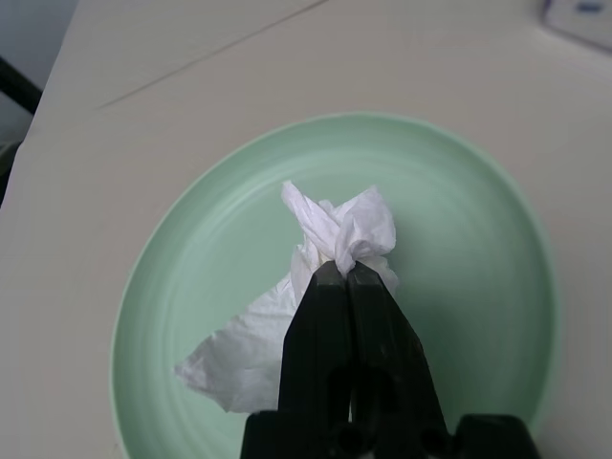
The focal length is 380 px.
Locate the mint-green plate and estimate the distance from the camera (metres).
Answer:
(478,249), 0.165 metres

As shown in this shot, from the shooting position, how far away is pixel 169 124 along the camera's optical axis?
32.4 centimetres

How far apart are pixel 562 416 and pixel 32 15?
1590 millimetres

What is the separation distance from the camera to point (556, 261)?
157 millimetres

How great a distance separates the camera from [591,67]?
7.67 inches

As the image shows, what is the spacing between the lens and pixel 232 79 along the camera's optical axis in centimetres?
32.0

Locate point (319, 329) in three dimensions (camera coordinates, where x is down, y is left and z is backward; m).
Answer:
(0.023, -0.003, -0.087)

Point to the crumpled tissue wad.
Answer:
[335,234]

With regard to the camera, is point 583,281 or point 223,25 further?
point 223,25

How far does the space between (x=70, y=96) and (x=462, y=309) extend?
1.591 ft

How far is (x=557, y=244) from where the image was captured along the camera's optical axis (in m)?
0.16

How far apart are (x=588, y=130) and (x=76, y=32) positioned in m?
0.65

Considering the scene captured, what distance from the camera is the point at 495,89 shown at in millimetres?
212

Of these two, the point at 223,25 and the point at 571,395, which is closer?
the point at 571,395

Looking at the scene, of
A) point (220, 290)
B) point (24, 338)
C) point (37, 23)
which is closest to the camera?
point (220, 290)

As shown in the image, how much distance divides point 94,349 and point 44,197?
0.626 ft

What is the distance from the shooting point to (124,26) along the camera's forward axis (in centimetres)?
48.2

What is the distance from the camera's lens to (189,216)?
21.5 centimetres

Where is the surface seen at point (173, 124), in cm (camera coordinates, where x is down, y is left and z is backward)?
(-8.9, 11.4, -32.1)
